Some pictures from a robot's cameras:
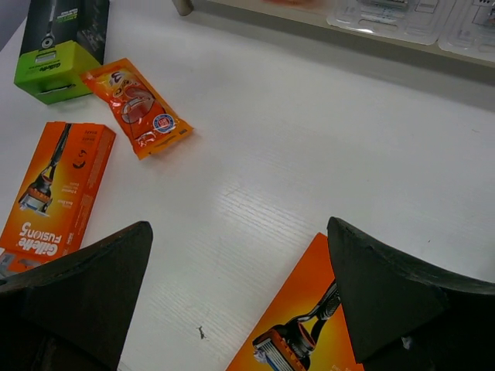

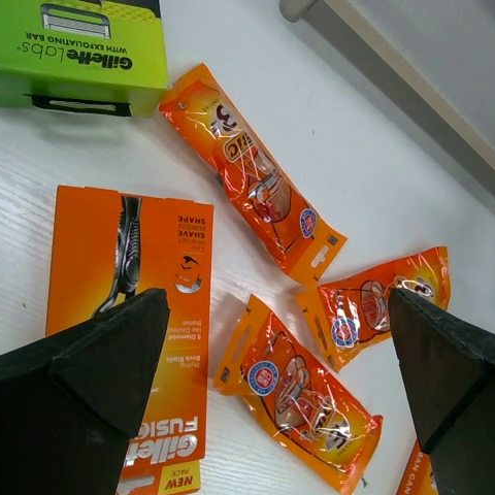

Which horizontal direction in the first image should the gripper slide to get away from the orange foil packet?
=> right
